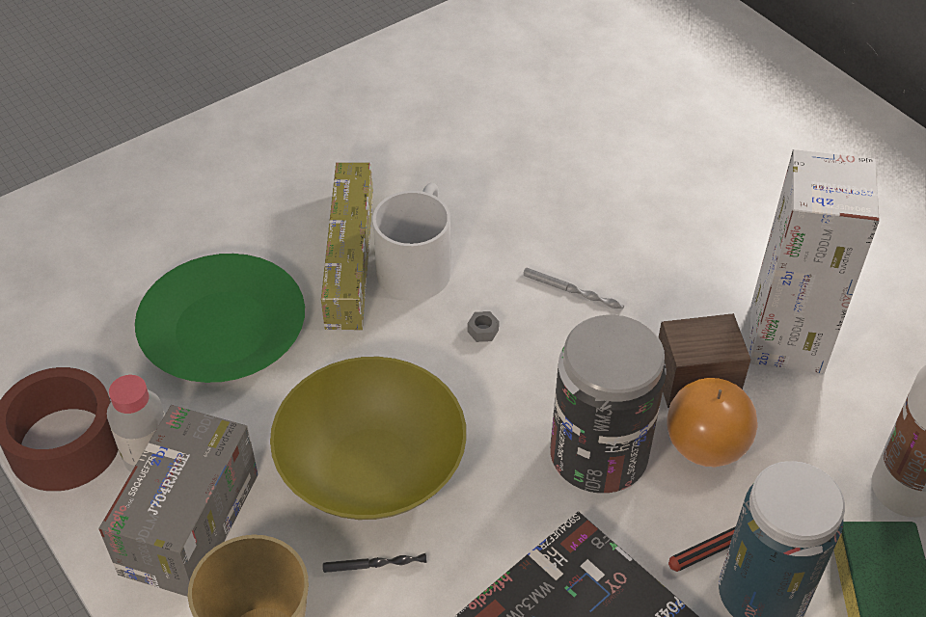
At what distance from the camera does the bottle @ (133, 416) appear?
Answer: 103.8 centimeters
Need depth of the mug @ (413, 261) from the camera.
Answer: 118.0 centimeters
I'm wondering how far the bottle @ (133, 416) is from the jar @ (607, 403).
Answer: 38.4 centimeters
How far is the box @ (347, 247) from me, looking through this camera?
Answer: 120.6 centimeters
